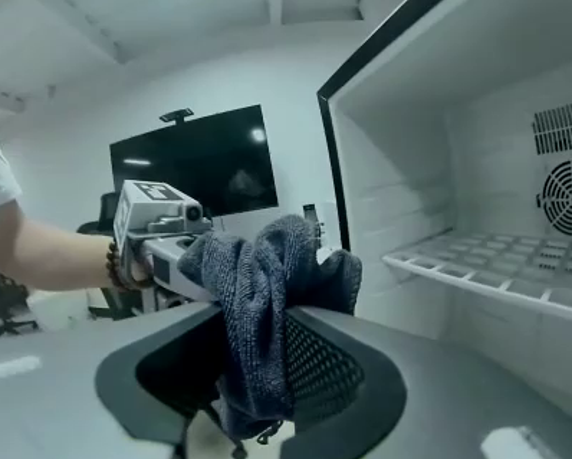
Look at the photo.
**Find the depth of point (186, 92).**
roughly 5.3 feet

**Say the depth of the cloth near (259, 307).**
roughly 0.3 feet

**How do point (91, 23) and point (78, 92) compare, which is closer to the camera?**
point (91, 23)

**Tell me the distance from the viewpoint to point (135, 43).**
roughly 4.7 feet

